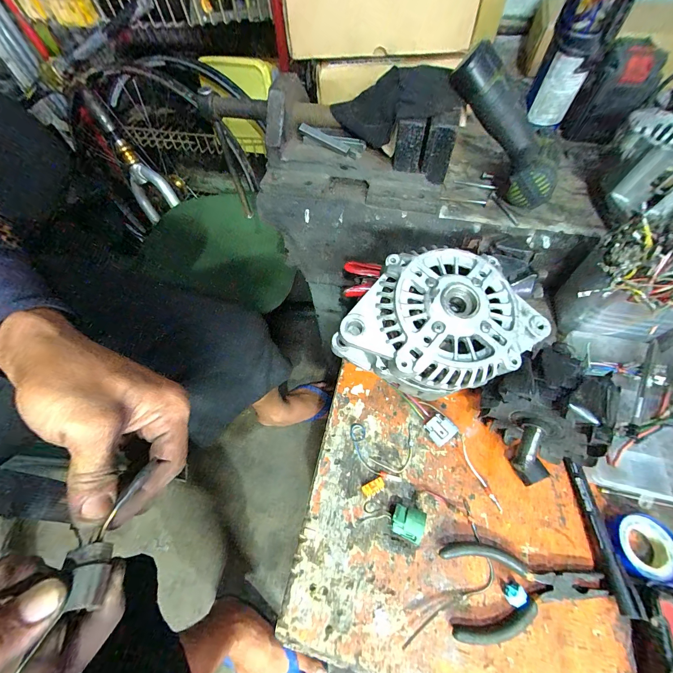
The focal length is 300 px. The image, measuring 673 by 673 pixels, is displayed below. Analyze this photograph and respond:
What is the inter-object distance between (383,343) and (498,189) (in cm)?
30.4

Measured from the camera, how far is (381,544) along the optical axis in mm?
283

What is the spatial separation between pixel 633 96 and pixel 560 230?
0.842ft

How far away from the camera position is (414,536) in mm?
269

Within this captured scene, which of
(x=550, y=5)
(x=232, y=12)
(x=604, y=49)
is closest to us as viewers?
(x=604, y=49)

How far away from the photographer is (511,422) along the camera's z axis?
0.985 feet

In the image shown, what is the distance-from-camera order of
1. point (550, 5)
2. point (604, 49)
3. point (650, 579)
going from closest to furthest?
point (650, 579) → point (604, 49) → point (550, 5)

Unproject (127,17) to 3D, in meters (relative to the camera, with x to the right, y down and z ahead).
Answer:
(-0.438, -0.670, 0.635)

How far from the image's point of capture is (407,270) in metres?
0.266

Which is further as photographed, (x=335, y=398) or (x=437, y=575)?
(x=335, y=398)

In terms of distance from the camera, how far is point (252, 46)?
64.7 centimetres

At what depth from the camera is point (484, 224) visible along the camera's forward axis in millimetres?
399

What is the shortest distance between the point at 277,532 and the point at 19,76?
1.314 metres

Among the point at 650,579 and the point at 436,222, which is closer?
the point at 650,579

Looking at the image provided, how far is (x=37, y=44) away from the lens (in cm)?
73.2

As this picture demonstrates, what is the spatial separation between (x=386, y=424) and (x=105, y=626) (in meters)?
0.259

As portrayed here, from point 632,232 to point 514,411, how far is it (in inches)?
8.99

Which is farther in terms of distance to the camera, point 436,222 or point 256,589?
point 256,589

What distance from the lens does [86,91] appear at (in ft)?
2.362

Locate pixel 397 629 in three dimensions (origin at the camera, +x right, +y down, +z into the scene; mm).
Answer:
(51, 244, 252)

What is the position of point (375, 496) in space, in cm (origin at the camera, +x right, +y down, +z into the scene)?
(3.9, 16.0, 30.3)

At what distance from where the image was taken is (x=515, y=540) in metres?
0.281

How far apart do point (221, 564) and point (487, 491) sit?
2.204 ft
